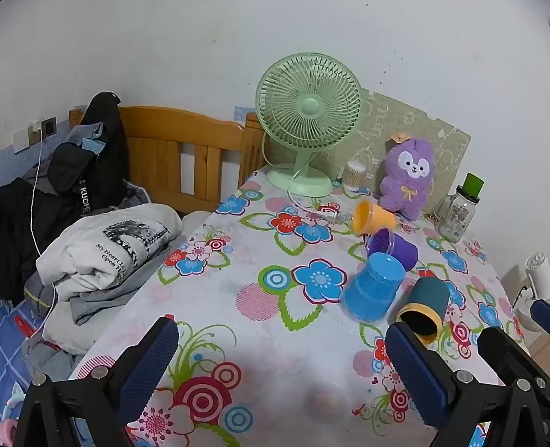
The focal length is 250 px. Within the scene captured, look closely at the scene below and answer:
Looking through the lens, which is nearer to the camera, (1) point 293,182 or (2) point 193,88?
(1) point 293,182

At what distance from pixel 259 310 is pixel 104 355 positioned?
0.196 m

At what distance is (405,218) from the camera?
0.598m

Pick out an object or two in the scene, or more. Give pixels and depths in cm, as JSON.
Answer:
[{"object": "purple plush toy", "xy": [410, 178], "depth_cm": 55.7}, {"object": "blue cup", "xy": [373, 288], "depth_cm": 27.6}, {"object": "purple cup", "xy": [394, 248], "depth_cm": 35.6}, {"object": "orange cup", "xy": [373, 217], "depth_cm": 44.1}, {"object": "green desk fan", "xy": [308, 123], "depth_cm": 46.3}]

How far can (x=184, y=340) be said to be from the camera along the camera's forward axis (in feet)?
0.790

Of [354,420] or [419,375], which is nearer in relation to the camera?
[419,375]

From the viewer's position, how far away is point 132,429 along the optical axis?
0.464 ft

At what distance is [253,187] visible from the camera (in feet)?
1.887

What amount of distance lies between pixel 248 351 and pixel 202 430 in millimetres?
103

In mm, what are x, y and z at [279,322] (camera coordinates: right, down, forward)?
(6, 119, 284)

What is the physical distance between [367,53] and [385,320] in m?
0.631

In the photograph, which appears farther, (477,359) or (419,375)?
(477,359)

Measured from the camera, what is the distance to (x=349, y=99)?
436 mm

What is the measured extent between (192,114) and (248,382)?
725mm

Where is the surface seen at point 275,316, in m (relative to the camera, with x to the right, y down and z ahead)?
(0.001, 0.114, 0.291)

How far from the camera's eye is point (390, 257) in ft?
0.973

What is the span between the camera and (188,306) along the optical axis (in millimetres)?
280

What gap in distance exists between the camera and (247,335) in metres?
0.261
